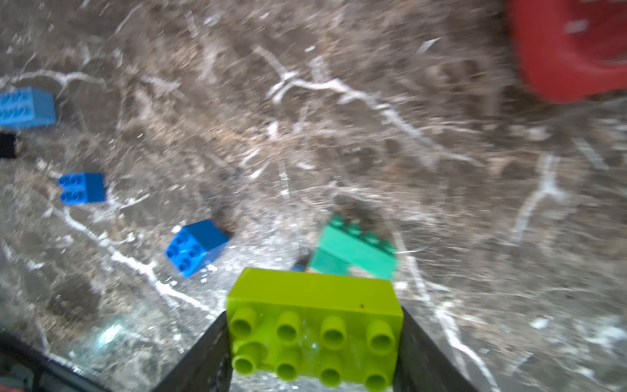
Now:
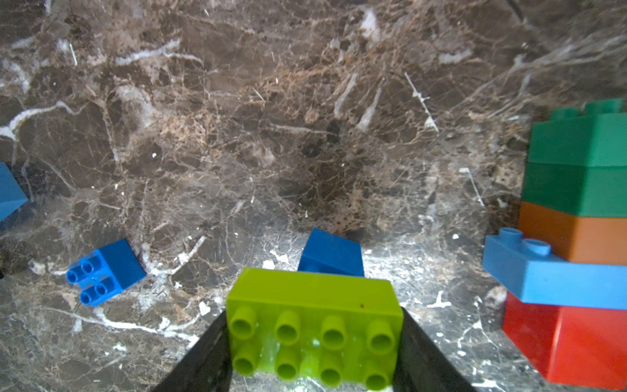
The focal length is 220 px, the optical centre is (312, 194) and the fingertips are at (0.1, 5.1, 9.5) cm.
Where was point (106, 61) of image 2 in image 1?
[137, 73]
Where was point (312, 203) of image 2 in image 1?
[213, 205]
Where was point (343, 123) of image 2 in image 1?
[244, 171]
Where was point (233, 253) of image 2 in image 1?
[161, 212]
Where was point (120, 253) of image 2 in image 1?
[95, 181]
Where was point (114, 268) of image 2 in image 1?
[88, 187]
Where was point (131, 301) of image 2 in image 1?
[89, 212]
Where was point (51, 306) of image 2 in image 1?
[38, 191]
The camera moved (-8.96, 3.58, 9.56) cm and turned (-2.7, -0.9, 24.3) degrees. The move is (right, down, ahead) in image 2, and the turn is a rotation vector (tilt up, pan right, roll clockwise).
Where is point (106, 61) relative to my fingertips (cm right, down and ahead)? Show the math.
Same point in image 1: (137, 73)
Lens distortion: small
Corrected for the turn = (137, 73) rotated by (2.7, 0.9, -24.3) degrees = (103, 145)
Disparity in y = 145 − 61 = 84 px
Pixels from centre = 145 − 194 = -49 px
Depth = (focal length × move down − pixels from centre × move ahead) / disparity = (220 × 3.58 − (-49) × 9.56) / 84 = (787.6 − (-468.44)) / 84 = 1256.04 / 84 = 15.0 cm
Right of the camera ≈ -14.1 cm
Down from the camera ≈ -8.5 cm
Offset = (right, down, depth) − fingertips = (-14.1, -8.5, 15.0) − (0.1, 5.1, 9.5) = (-14.2, -13.6, 5.5) cm
Between the fingers? no
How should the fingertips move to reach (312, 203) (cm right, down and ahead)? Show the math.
Same point in image 1: (213, 205)
Lens distortion: small
Corrected for the turn = (213, 205) rotated by (2.7, 0.9, -24.3) degrees = (229, 233)
Disparity in x = 229 − 312 = -83 px
Pixels from centre = 229 − 312 = -83 px
Depth = (focal length × move right − pixels from centre × move ahead) / disparity = (220 × (-8.96) − (-83) × 9.56) / (-83) = (-1971.2 − (-793.48)) / (-83) = -1177.72 / (-83) = 14.2 cm
Right of the camera = (x − centre x) × depth / focal length = (312 − 312) × 14.2 / 220 = 0.0 cm
Down from the camera = (y − centre y) × depth / focal length = (203 − 194) × 14.2 / 220 = 0.6 cm
Offset = (right, down, depth) − fingertips = (0.0, 0.6, 14.2) − (0.1, 5.1, 9.5) = (-0.1, -4.5, 4.7) cm
Between the fingers? no
